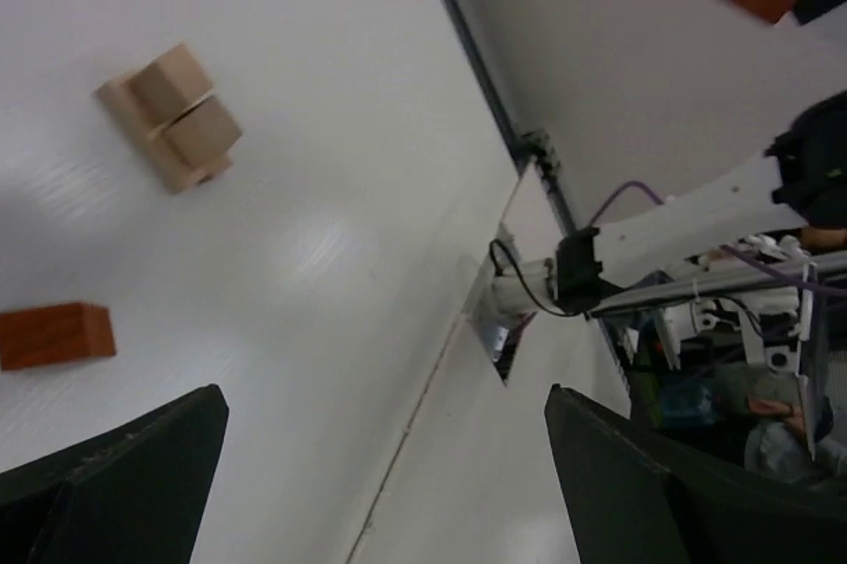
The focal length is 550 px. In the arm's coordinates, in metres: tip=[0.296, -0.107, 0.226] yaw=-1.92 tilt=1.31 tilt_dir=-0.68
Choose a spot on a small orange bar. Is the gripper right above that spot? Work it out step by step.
Small orange bar: at (52, 335)
Spot straight below the gripper: (62, 448)
Offset right in the image: about -0.020 m
Offset up in the image: about 0.054 m
Image right, in the arm's axes = (cos(yaw), sin(yaw)) = (cos(-1.92), sin(-1.92)) = (-0.342, -0.940)
Image up, in the arm's axes = (-sin(yaw), cos(yaw)) = (0.940, -0.342)
Move = offset right * image right + offset up * image up = -0.020 * (-0.342, -0.940) + 0.054 * (0.940, -0.342) = (0.058, 0.000) m
Goal = tip + move = (0.296, -0.107) + (0.058, 0.000) = (0.354, -0.107) m
Length of the move = sqrt(0.058^2 + 0.000^2) = 0.058 m
Lined up (within 0.02 m)? 0.058 >= 0.02, so no
